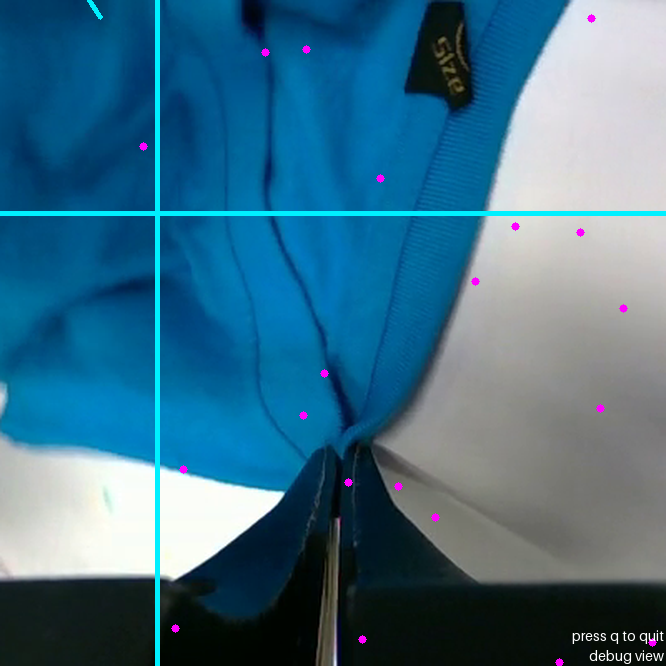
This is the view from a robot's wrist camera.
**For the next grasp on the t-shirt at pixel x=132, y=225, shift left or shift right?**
Left.

